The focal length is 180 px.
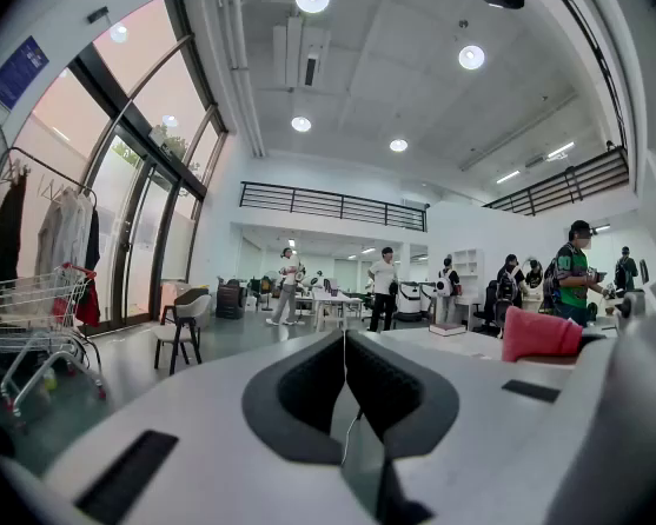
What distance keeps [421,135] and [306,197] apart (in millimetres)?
3837

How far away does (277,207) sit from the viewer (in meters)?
4.544

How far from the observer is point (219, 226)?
358.9 cm

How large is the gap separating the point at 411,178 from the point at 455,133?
6.578 ft

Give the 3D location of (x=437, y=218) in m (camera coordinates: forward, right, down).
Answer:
(4.732, 3.328, -1.295)

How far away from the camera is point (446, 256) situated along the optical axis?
4.239 metres

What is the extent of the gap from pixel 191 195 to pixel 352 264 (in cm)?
495.8

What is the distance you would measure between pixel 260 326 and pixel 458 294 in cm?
426.2

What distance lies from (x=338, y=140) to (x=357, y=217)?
7.911ft

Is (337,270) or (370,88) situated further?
(337,270)

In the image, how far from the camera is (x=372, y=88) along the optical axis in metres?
2.840

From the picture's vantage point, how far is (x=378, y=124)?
3874 mm

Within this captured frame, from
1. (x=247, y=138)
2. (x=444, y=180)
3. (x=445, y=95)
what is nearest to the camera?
(x=445, y=95)

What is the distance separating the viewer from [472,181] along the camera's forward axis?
5041 mm

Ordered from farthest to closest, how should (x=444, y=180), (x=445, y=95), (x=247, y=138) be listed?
1. (x=444, y=180)
2. (x=247, y=138)
3. (x=445, y=95)

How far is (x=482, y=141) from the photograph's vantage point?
139.86 inches

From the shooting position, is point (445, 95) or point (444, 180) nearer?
point (445, 95)

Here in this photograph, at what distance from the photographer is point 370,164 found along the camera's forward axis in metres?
5.052

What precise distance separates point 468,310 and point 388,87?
5.456 m

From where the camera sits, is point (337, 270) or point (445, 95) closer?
point (445, 95)

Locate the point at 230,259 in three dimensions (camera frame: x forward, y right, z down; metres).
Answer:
(4.275, -2.475, -0.036)

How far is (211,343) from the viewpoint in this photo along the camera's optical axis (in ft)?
6.709

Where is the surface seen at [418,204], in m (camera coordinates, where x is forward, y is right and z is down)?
(5.411, 3.092, -1.957)
